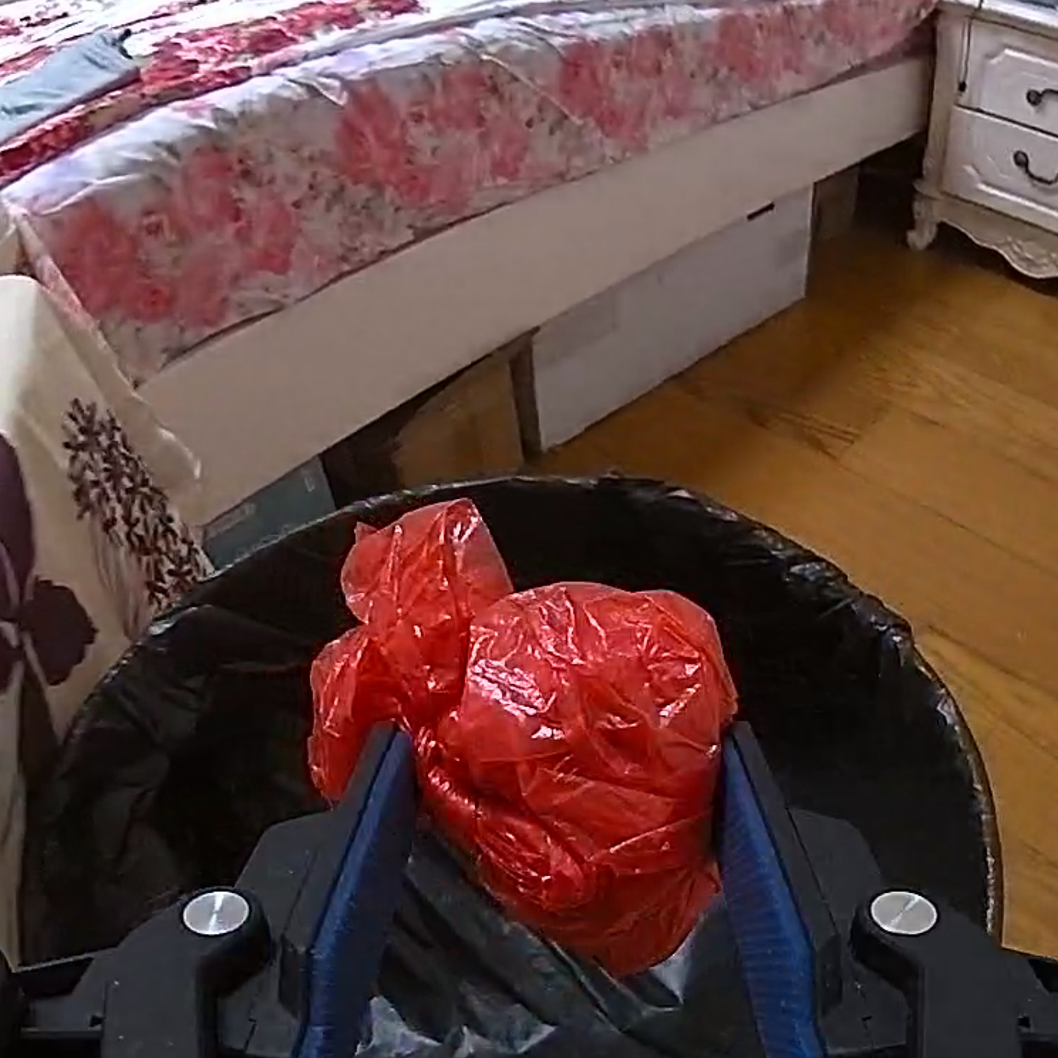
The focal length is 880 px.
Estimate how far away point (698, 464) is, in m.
1.192
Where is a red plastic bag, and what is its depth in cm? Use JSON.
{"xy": [565, 720], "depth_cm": 10.9}
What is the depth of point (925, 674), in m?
0.236
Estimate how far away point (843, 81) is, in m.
1.234
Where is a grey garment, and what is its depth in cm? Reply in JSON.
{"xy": [91, 66], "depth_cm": 59.5}
